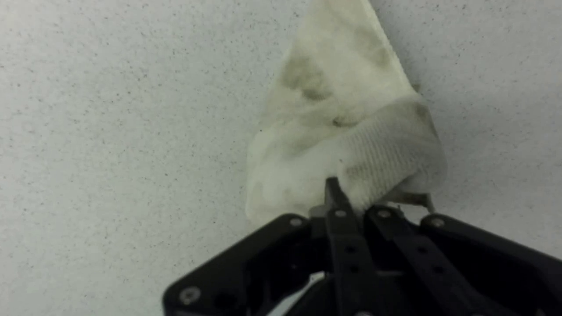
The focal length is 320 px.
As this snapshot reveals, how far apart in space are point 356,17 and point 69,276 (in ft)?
1.22

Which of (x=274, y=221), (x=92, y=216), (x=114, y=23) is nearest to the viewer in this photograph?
(x=274, y=221)

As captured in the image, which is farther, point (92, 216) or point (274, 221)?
point (92, 216)

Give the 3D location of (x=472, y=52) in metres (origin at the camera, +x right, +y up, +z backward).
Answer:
(0.173, 0.096, -0.293)

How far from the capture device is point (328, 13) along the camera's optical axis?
0.26 meters

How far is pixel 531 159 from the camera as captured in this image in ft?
1.11

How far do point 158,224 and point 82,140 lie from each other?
0.10m

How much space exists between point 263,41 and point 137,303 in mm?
309

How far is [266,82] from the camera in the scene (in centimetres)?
28.3

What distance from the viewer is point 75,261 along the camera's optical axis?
1.077ft

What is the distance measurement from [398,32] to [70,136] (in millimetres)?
301

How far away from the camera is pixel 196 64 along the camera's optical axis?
0.27 m

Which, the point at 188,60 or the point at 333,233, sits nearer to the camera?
the point at 333,233

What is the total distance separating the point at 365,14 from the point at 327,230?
7.96 inches

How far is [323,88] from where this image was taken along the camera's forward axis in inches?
10.79

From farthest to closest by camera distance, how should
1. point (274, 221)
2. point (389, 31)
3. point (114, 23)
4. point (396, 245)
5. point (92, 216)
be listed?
point (92, 216) → point (389, 31) → point (114, 23) → point (274, 221) → point (396, 245)

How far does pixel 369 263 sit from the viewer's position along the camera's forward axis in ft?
0.30

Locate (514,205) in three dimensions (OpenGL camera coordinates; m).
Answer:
(0.259, -0.051, -0.359)

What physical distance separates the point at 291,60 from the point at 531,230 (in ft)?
1.12

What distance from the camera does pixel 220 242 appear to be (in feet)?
1.10

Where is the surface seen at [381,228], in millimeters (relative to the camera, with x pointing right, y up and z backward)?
(37, -25, -118)

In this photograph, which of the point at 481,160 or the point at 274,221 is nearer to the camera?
the point at 274,221

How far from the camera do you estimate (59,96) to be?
271 mm
